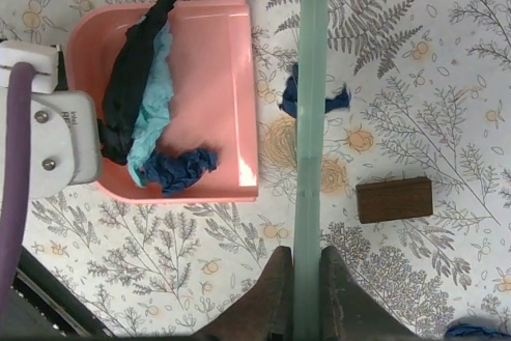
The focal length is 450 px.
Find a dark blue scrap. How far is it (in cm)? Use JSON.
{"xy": [172, 171], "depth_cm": 34.0}
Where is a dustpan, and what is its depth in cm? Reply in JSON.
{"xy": [213, 107], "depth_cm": 34.7}
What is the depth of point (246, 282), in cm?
39.3
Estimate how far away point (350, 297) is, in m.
0.097
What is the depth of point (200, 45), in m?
0.335
